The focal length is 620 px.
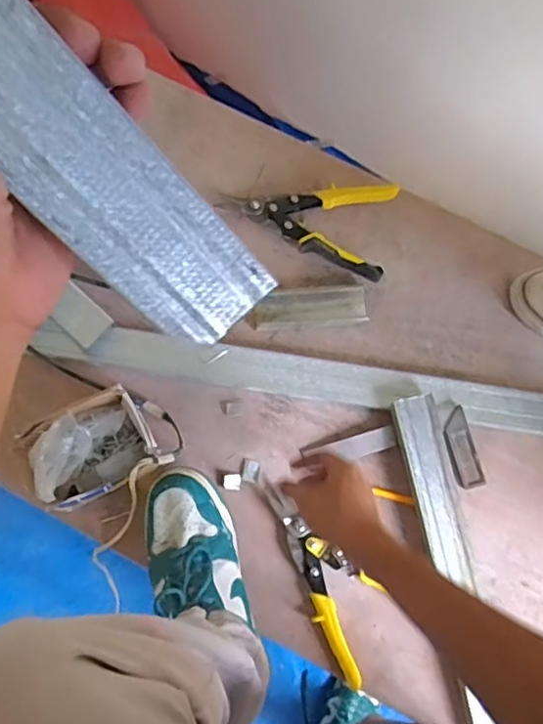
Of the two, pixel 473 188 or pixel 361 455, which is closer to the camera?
pixel 361 455

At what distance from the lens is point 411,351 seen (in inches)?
31.81

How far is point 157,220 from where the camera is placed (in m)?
0.235

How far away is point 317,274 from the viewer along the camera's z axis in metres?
0.828

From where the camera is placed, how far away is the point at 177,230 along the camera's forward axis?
9.39 inches

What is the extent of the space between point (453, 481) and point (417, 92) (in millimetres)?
1044

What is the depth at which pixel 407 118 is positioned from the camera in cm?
150.1

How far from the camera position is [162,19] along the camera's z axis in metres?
1.614

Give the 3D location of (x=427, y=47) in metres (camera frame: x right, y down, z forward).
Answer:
(0.337, -0.686, 1.374)

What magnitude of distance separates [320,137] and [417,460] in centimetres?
111.1

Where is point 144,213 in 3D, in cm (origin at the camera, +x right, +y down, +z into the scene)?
(-4.8, -5.6, 23.2)

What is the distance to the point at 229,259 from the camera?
0.249 meters

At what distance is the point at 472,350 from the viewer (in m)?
0.819

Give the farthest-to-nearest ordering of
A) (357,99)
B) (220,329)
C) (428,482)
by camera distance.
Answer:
(357,99) > (428,482) > (220,329)

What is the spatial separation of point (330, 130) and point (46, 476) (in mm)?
1237

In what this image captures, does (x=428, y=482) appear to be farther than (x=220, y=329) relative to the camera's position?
Yes

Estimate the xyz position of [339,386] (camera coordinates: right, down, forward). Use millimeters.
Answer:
(84, 31, 775)

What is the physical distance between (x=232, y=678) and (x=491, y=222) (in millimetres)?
1465

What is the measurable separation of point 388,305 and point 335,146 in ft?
3.001

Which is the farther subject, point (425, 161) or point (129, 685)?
point (425, 161)

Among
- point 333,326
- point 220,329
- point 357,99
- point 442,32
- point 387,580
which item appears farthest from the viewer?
point 357,99

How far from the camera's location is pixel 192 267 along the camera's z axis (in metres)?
0.245

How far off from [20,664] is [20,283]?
0.151 meters
